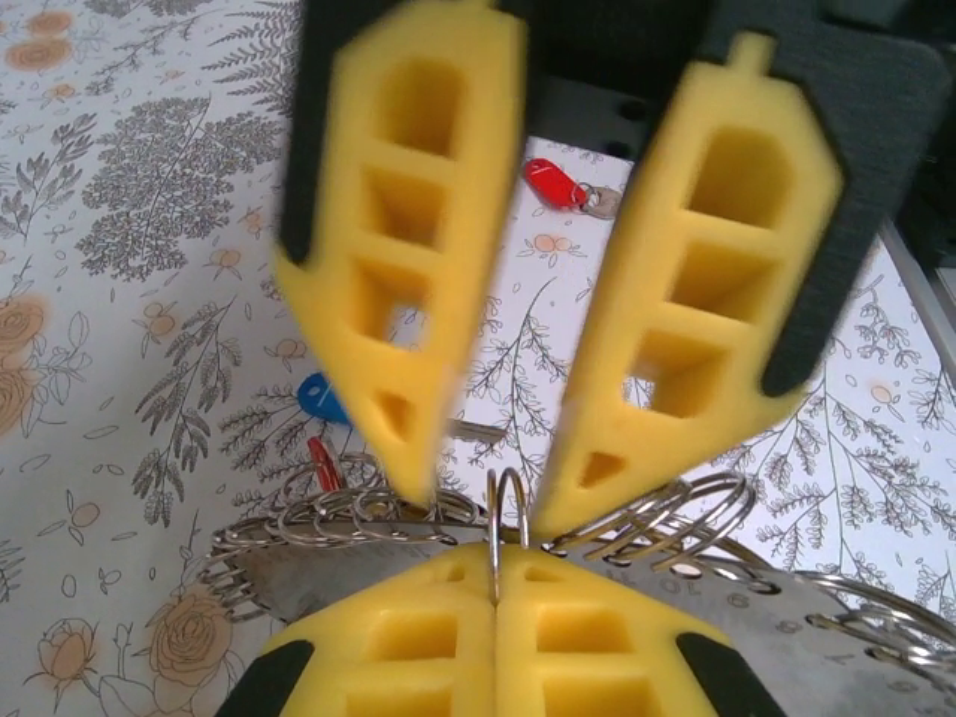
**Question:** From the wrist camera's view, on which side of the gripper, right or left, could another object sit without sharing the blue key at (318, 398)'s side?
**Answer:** Right

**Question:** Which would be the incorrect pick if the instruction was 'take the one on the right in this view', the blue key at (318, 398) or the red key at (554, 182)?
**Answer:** The blue key

